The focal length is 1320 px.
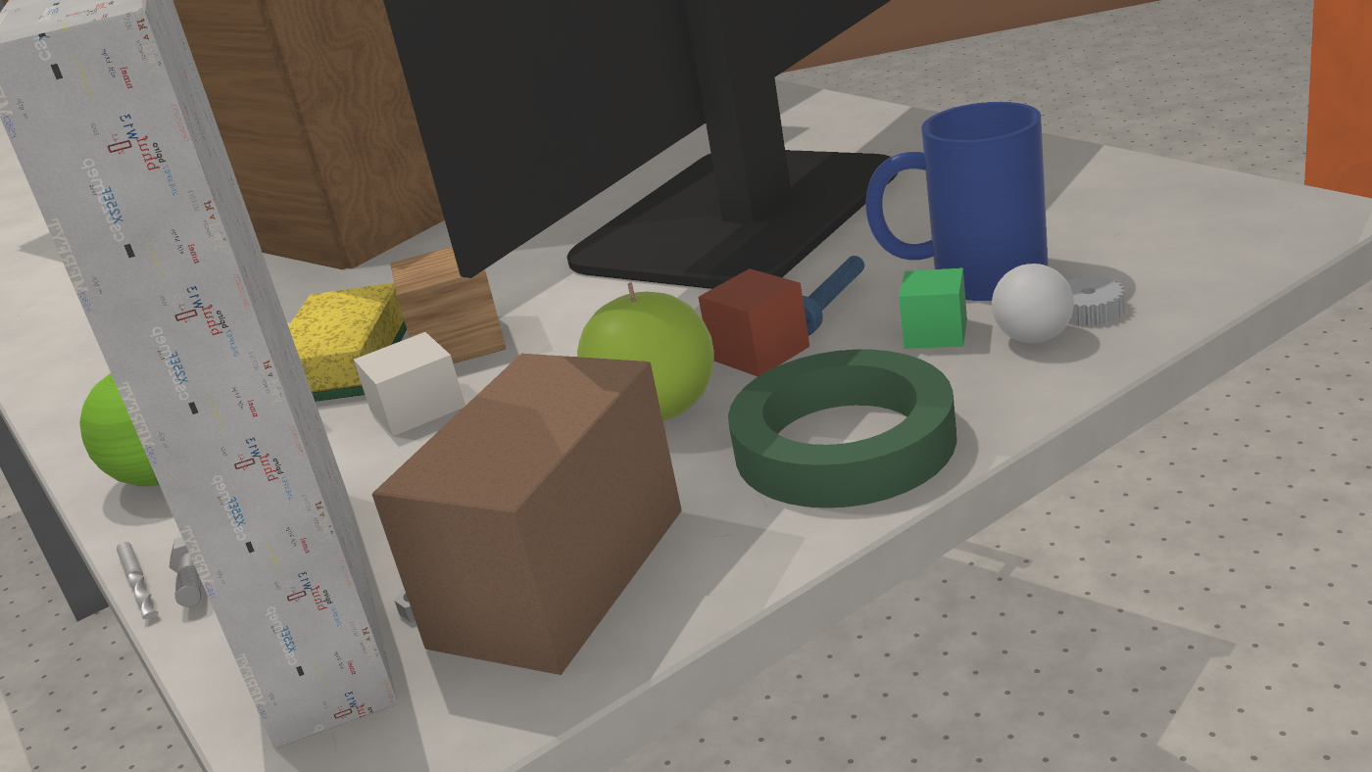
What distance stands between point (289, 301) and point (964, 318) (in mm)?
498

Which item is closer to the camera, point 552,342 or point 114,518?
point 114,518

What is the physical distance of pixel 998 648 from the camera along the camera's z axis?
1665 millimetres

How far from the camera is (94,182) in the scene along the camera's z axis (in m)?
0.427

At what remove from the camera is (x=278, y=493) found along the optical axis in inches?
19.35

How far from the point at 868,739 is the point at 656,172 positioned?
2.652 ft

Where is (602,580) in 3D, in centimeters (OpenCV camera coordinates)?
(-3.6, 8.4, 57.0)

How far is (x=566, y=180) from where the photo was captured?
782 mm

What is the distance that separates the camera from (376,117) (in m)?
0.991

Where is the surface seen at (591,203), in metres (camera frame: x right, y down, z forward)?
(-0.074, -0.143, 1.034)

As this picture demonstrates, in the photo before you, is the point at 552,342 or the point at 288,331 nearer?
the point at 288,331

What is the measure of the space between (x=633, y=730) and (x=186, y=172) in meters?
0.272

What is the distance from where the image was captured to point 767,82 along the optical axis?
905 mm

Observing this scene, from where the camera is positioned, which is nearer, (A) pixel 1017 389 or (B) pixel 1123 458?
(A) pixel 1017 389

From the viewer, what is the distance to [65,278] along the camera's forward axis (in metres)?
1.096

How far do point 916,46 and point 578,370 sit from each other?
3.689 meters

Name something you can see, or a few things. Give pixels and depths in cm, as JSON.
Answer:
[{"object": "cube", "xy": [755, 321], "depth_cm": 72.5}]

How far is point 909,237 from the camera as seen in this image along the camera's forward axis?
87.1cm
